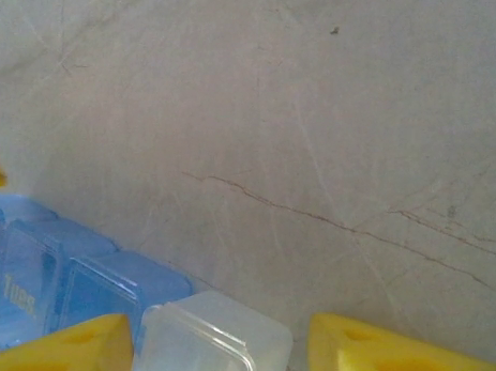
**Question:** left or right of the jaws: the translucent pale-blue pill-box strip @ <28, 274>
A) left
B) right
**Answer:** A

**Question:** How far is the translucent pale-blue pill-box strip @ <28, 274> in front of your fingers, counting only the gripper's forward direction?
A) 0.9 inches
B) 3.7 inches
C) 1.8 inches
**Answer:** A

